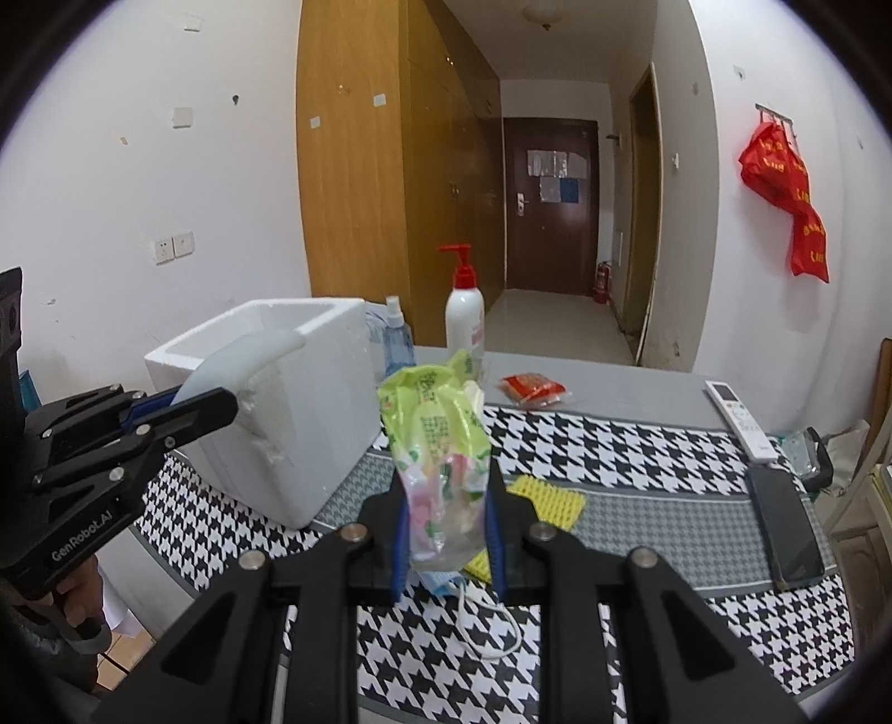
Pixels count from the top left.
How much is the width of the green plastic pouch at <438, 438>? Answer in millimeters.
about 30 millimeters
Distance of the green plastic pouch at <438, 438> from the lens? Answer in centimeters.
about 11.2 centimeters
